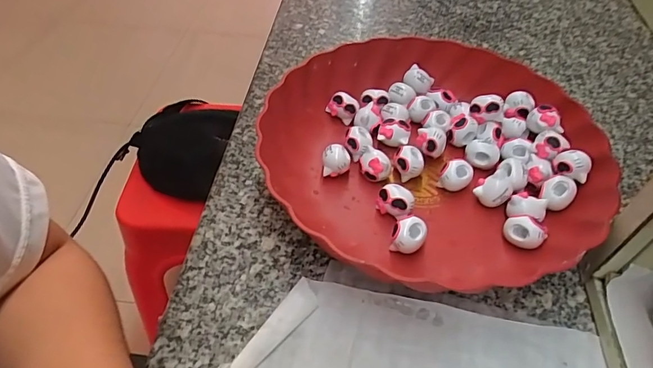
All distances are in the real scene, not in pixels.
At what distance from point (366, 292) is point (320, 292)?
0.096 feet

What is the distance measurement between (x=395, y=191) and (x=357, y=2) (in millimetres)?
337

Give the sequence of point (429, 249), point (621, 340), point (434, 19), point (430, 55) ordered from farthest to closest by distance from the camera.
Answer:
point (434, 19)
point (430, 55)
point (429, 249)
point (621, 340)

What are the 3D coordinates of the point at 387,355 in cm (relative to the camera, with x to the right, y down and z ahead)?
(3.5, 9.9, 25.1)

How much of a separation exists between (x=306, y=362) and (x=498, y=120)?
0.242 metres

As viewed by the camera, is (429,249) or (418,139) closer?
(429,249)

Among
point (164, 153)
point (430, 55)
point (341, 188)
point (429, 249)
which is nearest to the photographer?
point (429, 249)

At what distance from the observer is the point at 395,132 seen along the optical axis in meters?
0.353

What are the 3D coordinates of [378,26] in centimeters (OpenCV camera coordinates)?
(6.2, -18.8, 51.9)

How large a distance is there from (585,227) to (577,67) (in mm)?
256

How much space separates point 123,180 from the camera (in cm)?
70.6

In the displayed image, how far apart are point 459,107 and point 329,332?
223mm

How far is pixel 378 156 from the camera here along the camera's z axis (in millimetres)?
327

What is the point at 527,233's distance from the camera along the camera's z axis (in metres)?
0.288

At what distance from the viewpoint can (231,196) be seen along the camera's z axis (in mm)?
328

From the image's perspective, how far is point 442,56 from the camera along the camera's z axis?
1.286 ft

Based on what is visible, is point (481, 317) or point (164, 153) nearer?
point (481, 317)

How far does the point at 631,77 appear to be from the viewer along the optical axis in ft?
1.479

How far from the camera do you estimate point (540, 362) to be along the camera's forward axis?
248 millimetres

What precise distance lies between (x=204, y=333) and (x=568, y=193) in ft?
0.858

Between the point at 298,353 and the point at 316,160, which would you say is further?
the point at 316,160

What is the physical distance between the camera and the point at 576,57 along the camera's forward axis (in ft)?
1.562

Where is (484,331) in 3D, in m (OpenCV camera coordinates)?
(0.094, 0.088, 0.260)
